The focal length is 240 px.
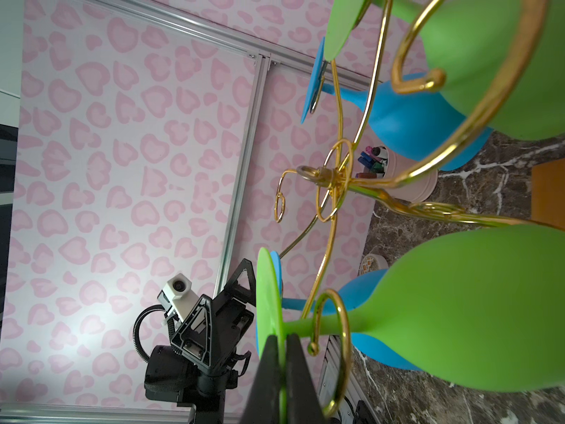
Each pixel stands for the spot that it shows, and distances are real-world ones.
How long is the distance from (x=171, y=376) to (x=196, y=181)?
1.452 feet

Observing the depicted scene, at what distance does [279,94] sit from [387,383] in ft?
2.322

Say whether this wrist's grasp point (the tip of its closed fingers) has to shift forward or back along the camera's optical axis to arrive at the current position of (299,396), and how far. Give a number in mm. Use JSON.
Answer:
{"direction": "back", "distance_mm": 31}

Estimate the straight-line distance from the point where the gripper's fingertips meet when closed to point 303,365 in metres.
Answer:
0.021

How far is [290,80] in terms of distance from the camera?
66.3cm

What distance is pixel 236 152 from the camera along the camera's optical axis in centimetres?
66.7

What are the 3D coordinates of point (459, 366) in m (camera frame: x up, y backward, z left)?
(-0.063, -0.103, -0.077)

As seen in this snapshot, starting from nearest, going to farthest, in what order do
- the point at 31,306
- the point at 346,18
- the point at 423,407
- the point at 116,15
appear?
1. the point at 346,18
2. the point at 423,407
3. the point at 116,15
4. the point at 31,306

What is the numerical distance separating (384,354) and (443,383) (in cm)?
31.9

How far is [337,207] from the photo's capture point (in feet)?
0.543

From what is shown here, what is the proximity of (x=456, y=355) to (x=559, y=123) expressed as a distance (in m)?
0.169

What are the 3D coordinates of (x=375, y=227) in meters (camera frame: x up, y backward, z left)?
(-0.041, -0.660, -0.258)

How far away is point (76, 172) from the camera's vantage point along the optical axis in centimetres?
61.0

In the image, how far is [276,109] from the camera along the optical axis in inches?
26.32

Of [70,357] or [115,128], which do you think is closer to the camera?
[115,128]

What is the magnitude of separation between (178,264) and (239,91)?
0.485 meters

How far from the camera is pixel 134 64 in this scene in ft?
1.949

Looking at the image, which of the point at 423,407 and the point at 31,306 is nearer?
the point at 423,407

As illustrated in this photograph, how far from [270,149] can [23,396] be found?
955 millimetres

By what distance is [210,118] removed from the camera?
0.643m

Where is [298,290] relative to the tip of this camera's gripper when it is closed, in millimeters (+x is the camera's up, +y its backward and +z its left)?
(-183, -664, -52)

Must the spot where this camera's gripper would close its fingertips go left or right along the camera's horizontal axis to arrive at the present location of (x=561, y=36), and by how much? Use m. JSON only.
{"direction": "right", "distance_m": 0.157}

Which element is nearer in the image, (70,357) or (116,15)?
(116,15)

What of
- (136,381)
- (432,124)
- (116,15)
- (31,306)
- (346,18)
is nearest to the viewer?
(346,18)

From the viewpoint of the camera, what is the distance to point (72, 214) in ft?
2.041

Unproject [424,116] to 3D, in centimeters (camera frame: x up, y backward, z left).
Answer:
(8.3, -22.3, -13.2)

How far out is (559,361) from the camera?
95 mm
